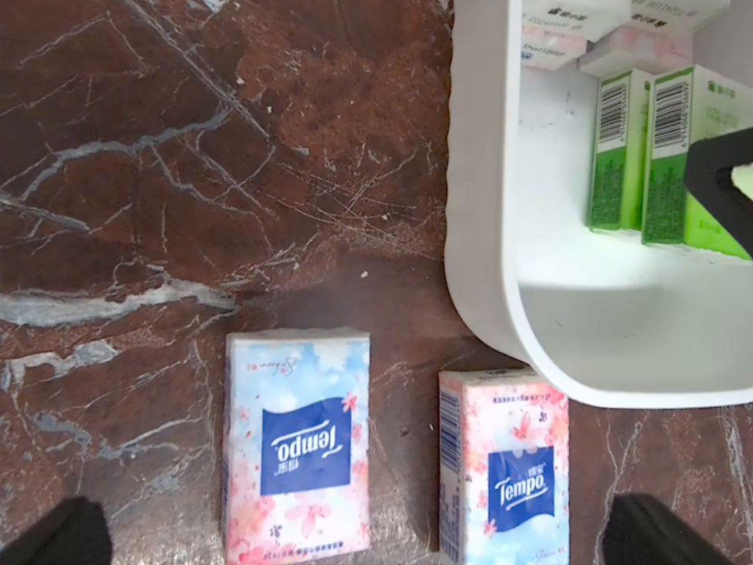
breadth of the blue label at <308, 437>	3 cm
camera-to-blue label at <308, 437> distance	19 cm
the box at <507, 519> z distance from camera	21 cm
